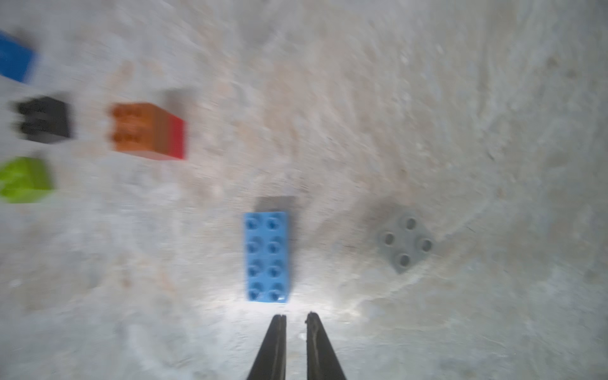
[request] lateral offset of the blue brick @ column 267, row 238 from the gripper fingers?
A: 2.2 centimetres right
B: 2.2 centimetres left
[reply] B
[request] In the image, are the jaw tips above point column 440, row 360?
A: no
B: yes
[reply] B
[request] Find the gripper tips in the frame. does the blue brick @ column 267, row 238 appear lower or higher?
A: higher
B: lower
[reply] A
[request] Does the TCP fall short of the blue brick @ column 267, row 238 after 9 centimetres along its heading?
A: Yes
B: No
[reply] B
